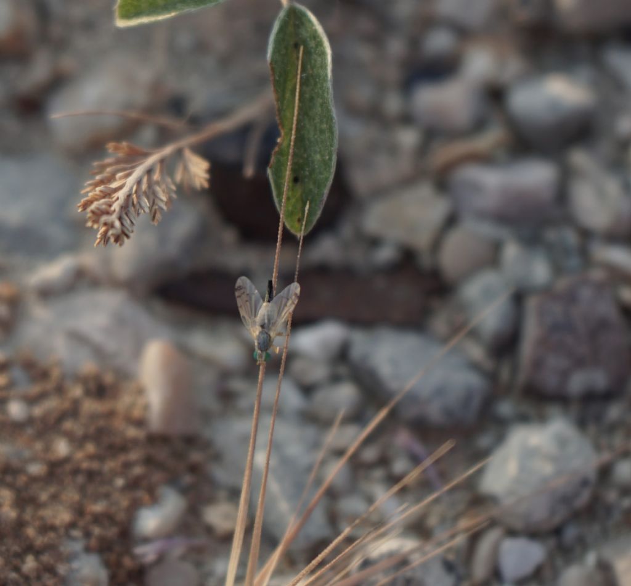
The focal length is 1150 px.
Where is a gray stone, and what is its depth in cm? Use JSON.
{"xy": [89, 329], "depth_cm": 16.6}
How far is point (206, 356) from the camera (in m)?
0.170
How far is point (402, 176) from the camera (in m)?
0.191
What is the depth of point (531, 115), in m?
0.189
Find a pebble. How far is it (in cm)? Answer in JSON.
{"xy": [435, 387], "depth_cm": 16.1}
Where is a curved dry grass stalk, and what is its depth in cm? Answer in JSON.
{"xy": [150, 177], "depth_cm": 12.5}
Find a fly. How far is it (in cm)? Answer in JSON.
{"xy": [264, 313], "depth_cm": 11.9}
